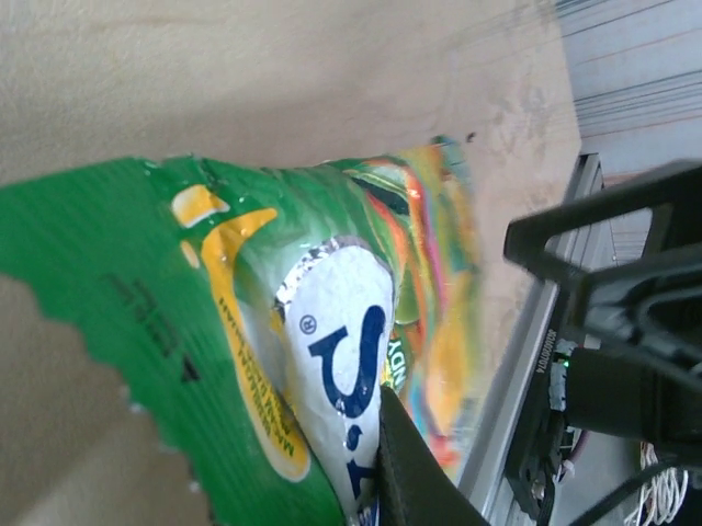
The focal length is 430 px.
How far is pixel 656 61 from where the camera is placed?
43.2 cm

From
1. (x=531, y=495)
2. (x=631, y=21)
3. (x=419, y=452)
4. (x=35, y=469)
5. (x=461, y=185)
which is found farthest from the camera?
(x=631, y=21)

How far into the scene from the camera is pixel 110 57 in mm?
100

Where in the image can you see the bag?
(330, 330)

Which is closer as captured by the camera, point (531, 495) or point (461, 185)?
point (461, 185)

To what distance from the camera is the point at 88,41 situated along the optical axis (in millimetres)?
96

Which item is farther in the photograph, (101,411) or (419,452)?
(101,411)

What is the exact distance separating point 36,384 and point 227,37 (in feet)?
0.336

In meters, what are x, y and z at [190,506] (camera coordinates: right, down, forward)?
(-0.042, 0.066, 0.113)

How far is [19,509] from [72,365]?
0.029m

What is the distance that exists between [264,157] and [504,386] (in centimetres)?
23.4

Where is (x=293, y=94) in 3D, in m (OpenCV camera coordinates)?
(-0.018, -0.056, 0.144)

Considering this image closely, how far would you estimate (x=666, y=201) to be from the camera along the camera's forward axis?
149mm

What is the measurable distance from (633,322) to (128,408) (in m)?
0.123

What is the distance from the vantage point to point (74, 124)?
0.094m

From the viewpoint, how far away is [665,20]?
409 mm

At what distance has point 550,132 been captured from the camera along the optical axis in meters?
0.365

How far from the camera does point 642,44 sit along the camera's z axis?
428 millimetres
